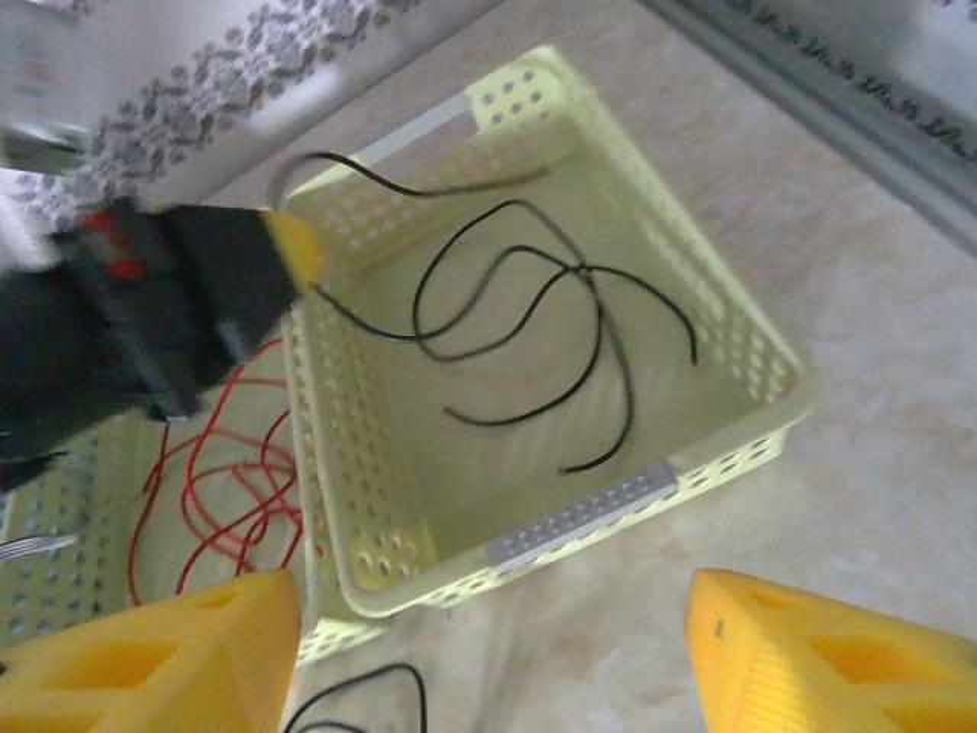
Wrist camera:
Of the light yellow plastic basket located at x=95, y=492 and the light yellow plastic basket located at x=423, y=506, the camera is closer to the light yellow plastic basket located at x=423, y=506.
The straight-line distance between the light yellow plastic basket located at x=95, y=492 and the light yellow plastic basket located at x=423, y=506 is 24.7 centimeters.
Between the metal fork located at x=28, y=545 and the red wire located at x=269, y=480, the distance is 13.6 centimeters.
